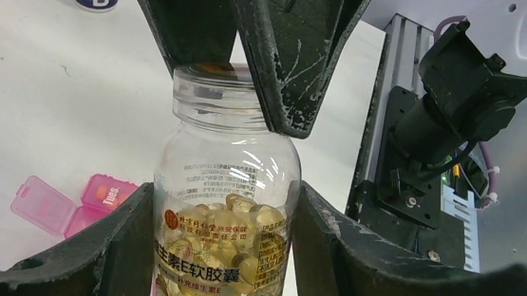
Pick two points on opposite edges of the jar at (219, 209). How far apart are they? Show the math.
Physical size ≈ 4.5 cm
Edge pixels: (153, 205), (292, 214)
Size in the image = √((292 − 153)² + (214 − 205)²) = 139 px
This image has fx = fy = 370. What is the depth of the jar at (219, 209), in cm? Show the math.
Distance = focal length × physical size ÷ size in the image = 370 × 4.5 ÷ 139 = 12.0 cm
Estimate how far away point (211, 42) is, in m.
0.112
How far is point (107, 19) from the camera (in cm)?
42.7
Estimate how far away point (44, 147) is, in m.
0.310
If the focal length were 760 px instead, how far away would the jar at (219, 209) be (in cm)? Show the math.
Distance = focal length × physical size ÷ size in the image = 760 × 4.5 ÷ 139 = 24.6 cm
